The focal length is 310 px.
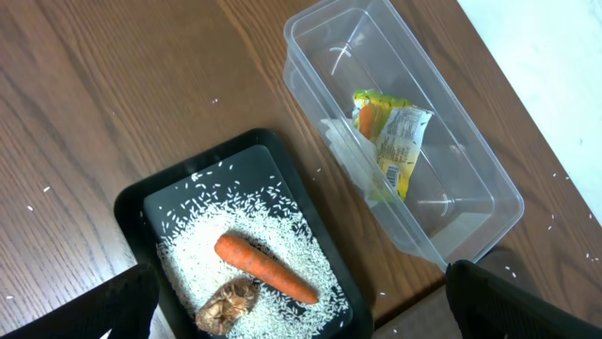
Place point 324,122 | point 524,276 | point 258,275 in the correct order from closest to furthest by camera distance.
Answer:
point 258,275
point 324,122
point 524,276

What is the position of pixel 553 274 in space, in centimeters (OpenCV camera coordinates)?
(37.6, 15.7, 45.3)

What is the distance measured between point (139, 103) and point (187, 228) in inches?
6.33

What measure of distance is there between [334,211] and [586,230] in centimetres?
41.9

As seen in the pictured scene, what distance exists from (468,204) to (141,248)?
399mm

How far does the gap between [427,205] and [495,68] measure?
0.27 meters

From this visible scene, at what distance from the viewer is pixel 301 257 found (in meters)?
0.37

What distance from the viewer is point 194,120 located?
1.230 feet

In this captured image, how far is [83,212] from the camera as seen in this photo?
0.33m

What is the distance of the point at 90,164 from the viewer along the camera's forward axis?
1.123 feet

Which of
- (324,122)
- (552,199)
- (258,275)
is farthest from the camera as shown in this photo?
(552,199)

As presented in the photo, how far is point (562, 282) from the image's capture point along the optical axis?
45.4cm

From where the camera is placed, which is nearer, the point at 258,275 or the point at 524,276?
the point at 258,275

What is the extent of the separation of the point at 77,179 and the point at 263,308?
0.26 meters

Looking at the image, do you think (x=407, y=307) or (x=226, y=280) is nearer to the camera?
(x=226, y=280)

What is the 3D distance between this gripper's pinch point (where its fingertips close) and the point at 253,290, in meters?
0.28

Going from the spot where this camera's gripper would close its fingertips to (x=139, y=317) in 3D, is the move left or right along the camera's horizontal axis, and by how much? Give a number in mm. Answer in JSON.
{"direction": "left", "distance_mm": 45}

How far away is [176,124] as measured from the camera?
36.9 centimetres

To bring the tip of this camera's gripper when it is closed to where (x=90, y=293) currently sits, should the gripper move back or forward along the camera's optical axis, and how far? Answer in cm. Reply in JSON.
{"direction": "back", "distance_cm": 2.3}

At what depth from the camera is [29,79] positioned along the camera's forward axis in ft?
1.12

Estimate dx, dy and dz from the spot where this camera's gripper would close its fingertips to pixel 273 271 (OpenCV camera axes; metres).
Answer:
(-0.032, 0.080, 0.246)

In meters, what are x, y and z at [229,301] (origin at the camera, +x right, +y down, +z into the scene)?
(-0.079, 0.143, 0.331)

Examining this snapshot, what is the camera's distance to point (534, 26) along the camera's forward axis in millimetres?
425

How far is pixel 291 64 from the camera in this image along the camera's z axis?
0.35 m

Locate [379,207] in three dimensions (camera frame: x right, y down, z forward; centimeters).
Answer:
(9.4, 4.6, 37.6)

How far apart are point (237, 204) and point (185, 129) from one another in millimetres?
111

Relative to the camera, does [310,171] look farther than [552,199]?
No
